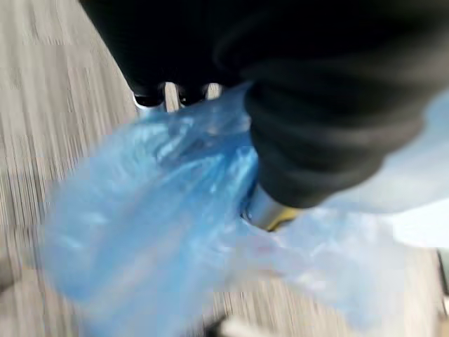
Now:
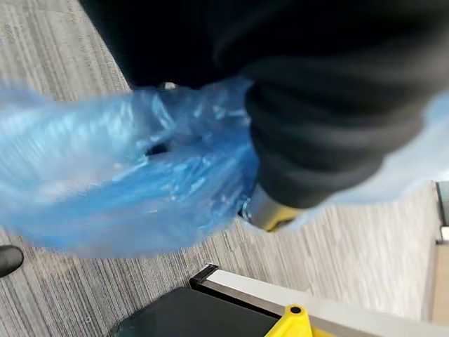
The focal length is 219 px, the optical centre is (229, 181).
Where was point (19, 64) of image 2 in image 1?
[93, 115]
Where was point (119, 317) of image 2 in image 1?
out of view
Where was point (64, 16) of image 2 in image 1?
hidden
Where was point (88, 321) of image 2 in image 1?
out of view
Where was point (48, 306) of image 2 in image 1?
out of view
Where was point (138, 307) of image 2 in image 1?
out of view
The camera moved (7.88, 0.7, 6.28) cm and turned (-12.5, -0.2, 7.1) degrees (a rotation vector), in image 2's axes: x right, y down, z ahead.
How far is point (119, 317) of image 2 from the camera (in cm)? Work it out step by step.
Same point in image 1: out of view, so can't triangulate
Depth by eye ≈ 57.3 cm
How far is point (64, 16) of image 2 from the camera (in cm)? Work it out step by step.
Same point in image 1: hidden, so can't triangulate
Depth by eye ≈ 55.1 cm
